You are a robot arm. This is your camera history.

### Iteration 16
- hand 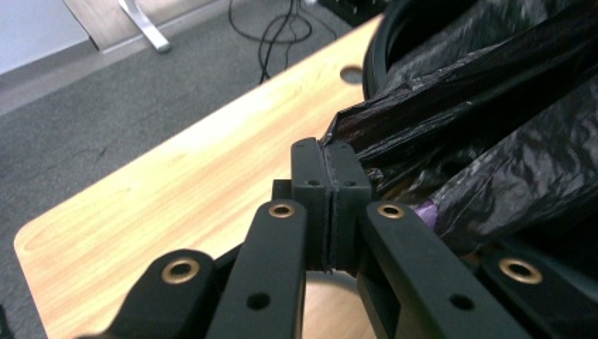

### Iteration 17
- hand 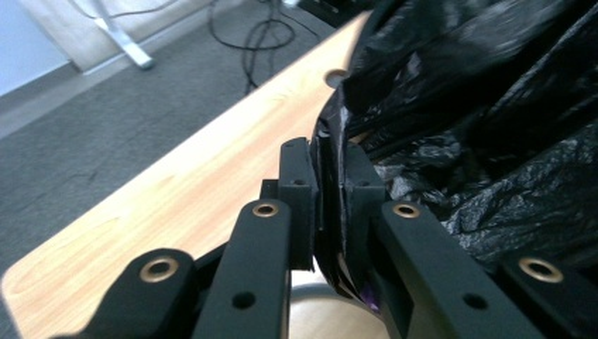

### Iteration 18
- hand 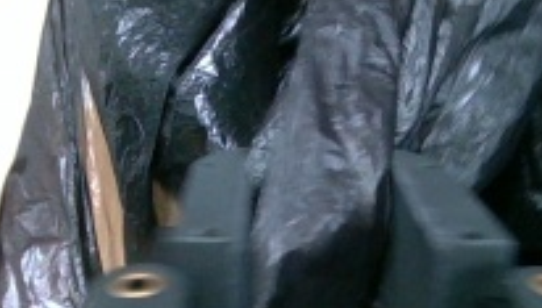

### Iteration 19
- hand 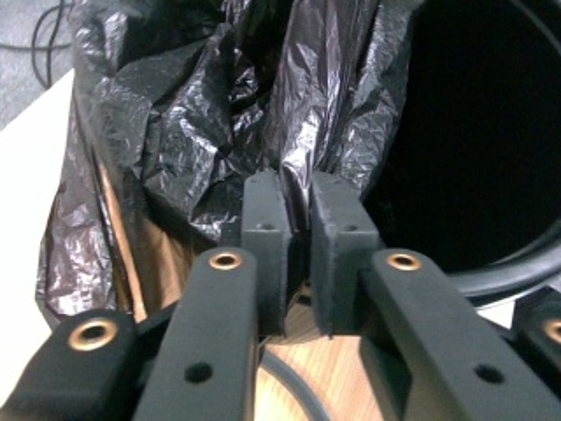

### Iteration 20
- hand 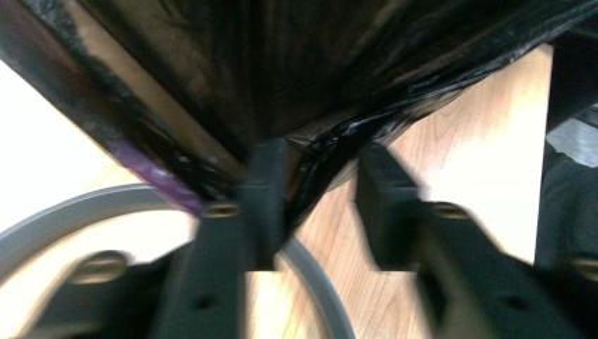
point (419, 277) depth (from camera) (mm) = 76
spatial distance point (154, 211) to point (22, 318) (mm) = 93
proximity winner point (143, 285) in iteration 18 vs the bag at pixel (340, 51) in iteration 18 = point (143, 285) in iteration 18
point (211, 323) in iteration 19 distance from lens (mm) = 61
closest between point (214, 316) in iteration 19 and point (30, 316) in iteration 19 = point (214, 316) in iteration 19
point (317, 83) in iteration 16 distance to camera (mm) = 533
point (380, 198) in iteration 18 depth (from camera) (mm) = 99
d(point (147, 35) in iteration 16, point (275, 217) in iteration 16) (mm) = 1768
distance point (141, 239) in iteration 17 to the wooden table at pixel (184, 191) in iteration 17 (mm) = 82
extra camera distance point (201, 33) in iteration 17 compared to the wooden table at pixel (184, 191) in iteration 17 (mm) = 1191
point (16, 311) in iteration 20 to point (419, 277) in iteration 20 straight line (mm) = 233
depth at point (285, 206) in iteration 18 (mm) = 96
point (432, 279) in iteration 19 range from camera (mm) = 72
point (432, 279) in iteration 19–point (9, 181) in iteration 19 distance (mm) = 464
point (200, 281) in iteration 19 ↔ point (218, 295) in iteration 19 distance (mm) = 6
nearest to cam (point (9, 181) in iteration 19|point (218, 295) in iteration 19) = point (218, 295) in iteration 19
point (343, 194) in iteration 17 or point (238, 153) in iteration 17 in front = point (343, 194) in iteration 17
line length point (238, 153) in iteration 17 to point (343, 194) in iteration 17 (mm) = 392
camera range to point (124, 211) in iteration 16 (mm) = 411
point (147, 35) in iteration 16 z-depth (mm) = 1523
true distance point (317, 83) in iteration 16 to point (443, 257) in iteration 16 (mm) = 501
